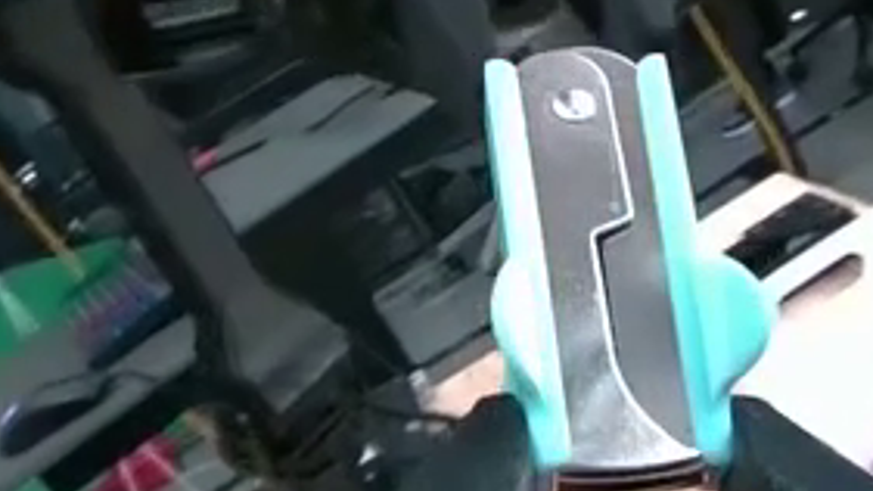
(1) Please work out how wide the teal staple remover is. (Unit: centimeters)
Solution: 2.6 centimeters
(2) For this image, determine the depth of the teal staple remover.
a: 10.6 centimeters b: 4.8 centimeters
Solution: a: 10.6 centimeters
